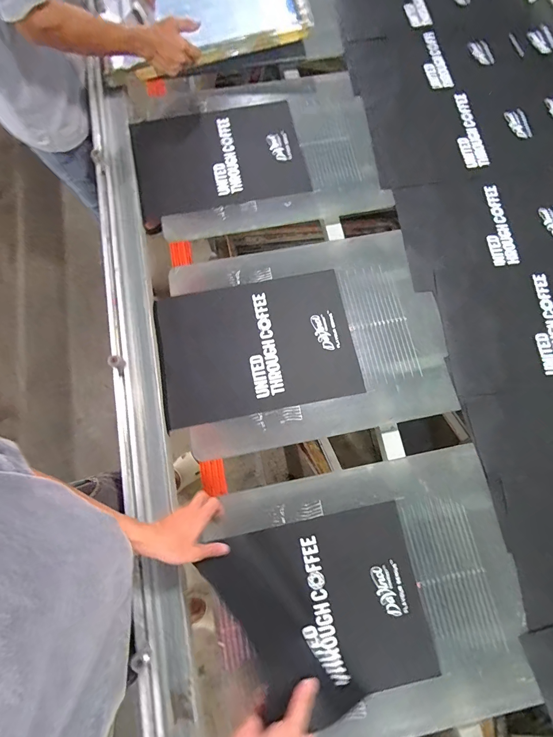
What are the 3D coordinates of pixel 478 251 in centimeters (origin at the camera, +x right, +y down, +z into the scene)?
(48.2, -28.0, 79.7)

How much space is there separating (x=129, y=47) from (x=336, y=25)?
64.1 cm

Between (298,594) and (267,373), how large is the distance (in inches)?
16.72

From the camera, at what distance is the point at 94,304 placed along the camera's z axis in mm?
1658

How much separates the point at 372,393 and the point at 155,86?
3.623 feet

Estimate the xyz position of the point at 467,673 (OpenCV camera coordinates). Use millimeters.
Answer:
(337, 538, 588)

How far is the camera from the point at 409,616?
2.008 ft

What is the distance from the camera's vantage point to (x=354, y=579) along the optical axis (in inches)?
24.64

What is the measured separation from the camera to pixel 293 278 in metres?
0.79

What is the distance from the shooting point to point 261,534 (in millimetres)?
640

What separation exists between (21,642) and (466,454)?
2.377 ft

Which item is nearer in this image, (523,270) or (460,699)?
(460,699)

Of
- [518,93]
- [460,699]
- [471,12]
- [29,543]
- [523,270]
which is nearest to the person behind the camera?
[29,543]

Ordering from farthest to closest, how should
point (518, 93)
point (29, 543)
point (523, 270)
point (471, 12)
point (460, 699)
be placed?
point (471, 12), point (518, 93), point (523, 270), point (460, 699), point (29, 543)

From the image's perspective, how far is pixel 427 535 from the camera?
641 millimetres

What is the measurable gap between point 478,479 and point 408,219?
619 mm

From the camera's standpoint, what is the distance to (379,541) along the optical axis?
25.23 inches

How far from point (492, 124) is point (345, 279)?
2.116ft

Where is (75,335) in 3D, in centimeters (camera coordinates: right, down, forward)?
(-98.3, -16.1, 163.3)

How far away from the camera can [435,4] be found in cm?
108.2

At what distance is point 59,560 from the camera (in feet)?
0.93

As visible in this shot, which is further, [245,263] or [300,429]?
[245,263]
